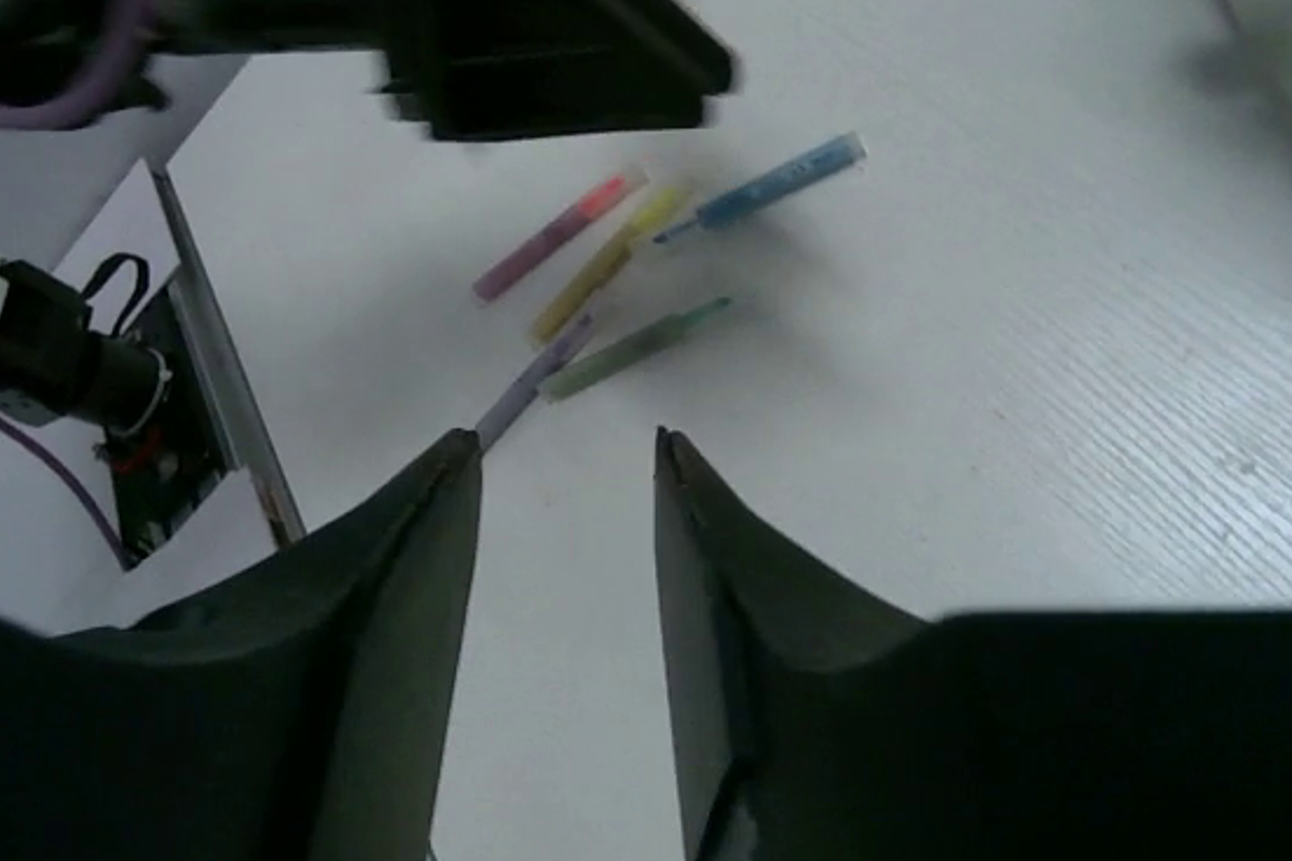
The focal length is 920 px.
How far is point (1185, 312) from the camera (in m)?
0.307
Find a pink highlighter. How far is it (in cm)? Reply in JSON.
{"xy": [609, 195], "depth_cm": 48.1}
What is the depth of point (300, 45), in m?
0.308
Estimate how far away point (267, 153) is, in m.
0.725
